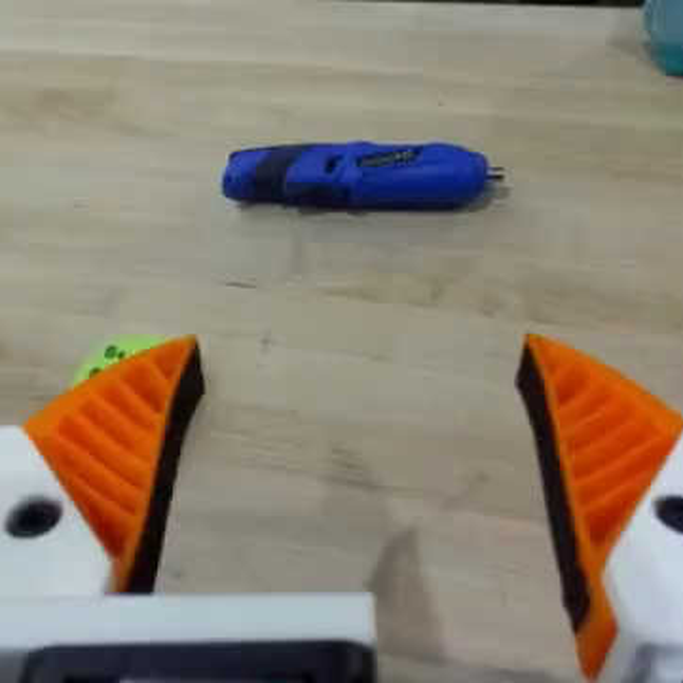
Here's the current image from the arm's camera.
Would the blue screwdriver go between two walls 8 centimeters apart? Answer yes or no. Yes.
